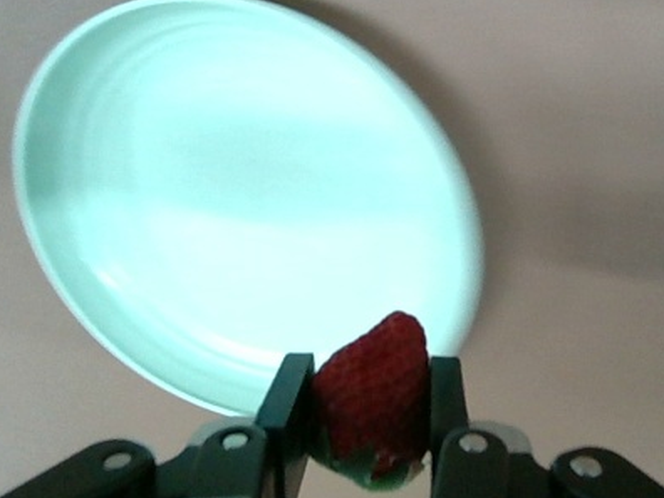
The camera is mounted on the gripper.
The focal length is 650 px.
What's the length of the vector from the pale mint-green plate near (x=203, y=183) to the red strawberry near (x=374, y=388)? 16.9 cm
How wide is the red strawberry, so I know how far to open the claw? 2.5 cm
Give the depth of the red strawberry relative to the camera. 14.0 cm
